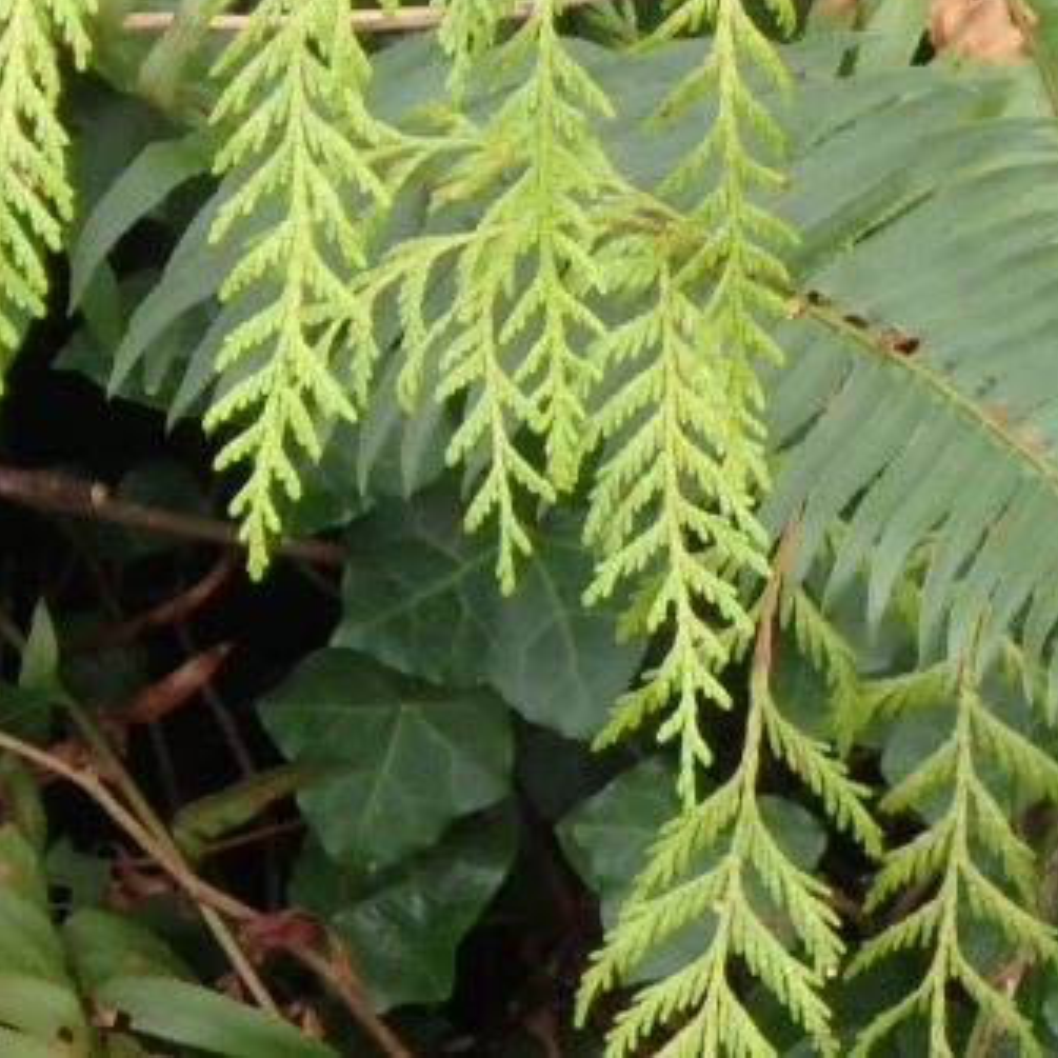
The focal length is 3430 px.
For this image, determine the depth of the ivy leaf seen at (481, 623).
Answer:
97.5 cm.
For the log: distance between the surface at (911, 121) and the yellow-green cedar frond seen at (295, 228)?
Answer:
21.0 cm.
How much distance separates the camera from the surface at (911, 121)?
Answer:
85.5 cm.
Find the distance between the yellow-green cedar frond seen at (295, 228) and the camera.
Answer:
69.5 cm.
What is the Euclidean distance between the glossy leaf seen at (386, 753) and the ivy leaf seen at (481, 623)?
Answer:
5.0 cm.
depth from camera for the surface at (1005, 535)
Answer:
81.6 cm.
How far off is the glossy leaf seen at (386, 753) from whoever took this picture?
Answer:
98.8 cm.
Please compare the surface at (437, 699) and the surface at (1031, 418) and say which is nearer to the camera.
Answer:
The surface at (1031, 418).
